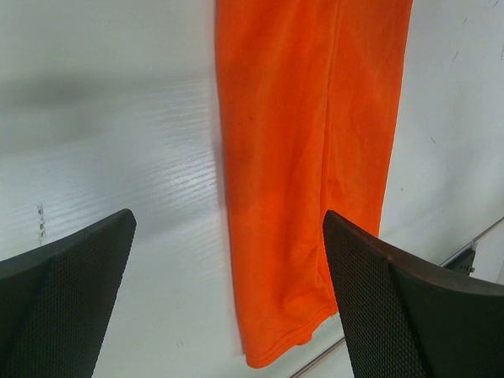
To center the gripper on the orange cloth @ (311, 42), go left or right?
Right.
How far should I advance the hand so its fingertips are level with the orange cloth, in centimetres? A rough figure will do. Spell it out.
Fourteen centimetres.
